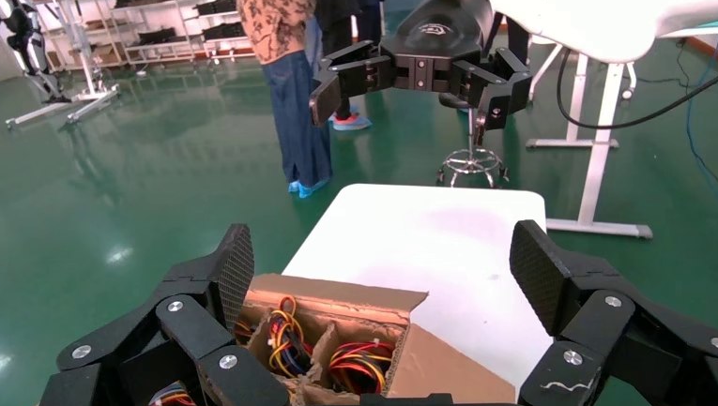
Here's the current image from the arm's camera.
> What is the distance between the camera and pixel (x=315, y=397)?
39.5 centimeters
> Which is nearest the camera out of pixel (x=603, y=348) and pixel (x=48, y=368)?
pixel (x=603, y=348)
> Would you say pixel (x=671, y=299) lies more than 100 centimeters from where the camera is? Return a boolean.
true
